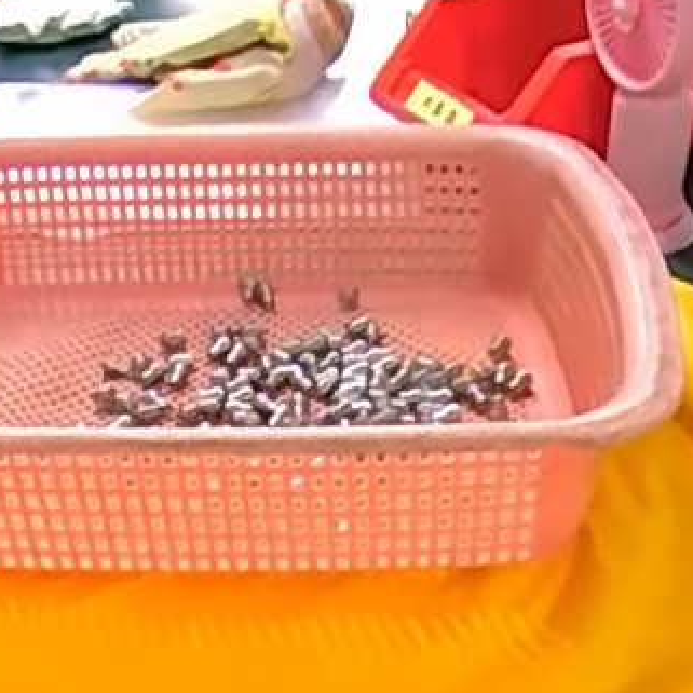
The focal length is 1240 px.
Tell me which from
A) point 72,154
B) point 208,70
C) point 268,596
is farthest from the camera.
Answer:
point 208,70

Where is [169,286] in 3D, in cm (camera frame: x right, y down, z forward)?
(-7.7, -2.6, 53.4)

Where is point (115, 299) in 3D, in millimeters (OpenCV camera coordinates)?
(-101, -21, 534)

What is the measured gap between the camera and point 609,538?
412 mm

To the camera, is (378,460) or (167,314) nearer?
(378,460)

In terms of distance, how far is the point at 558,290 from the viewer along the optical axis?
0.48 metres

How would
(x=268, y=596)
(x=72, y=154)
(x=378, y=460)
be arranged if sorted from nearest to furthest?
(x=378, y=460) < (x=268, y=596) < (x=72, y=154)

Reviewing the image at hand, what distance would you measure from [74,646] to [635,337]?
0.19 metres

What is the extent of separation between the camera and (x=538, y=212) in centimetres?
50.3

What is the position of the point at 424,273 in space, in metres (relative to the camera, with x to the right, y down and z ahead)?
(0.033, -0.031, 0.533)

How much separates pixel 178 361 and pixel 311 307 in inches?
2.66

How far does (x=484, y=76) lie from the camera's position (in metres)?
0.69

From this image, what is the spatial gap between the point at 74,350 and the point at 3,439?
6.83 inches

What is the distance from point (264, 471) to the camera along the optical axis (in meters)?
0.35

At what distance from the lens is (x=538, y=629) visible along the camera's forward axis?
0.38 meters

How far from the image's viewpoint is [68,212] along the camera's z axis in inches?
20.83

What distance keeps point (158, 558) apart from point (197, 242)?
0.622 ft

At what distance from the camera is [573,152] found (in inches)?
18.65

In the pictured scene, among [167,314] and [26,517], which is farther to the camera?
[167,314]

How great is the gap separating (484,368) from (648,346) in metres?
0.11

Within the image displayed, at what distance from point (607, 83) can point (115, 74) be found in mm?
316

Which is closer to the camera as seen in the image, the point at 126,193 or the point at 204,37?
the point at 126,193

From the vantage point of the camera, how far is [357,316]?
1.706 feet
